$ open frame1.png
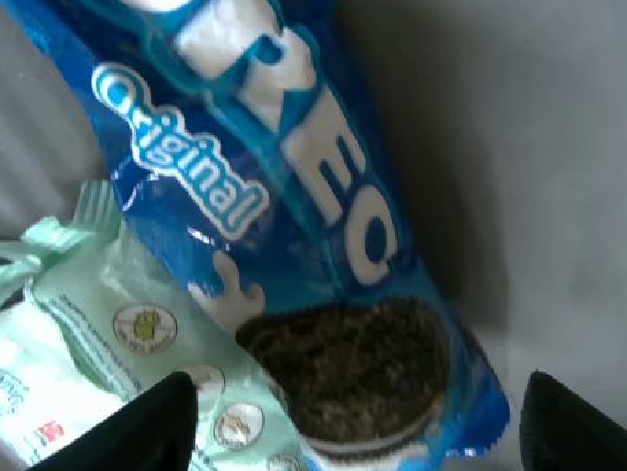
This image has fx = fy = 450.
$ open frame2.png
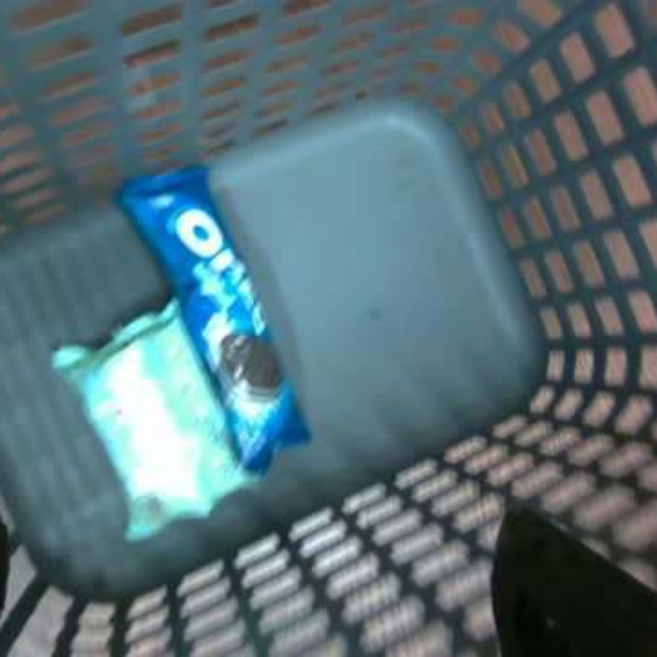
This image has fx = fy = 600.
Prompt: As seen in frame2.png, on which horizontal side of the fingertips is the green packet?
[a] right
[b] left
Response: [b] left

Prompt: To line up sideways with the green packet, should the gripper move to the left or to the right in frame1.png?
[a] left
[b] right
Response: [a] left

